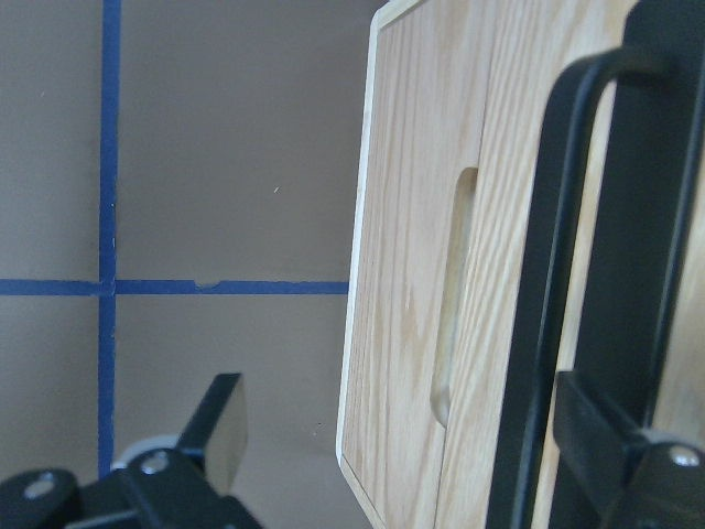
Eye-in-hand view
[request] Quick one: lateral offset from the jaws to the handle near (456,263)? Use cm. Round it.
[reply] right by 3 cm
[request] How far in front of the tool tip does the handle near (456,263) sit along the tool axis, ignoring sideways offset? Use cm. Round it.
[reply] 9 cm
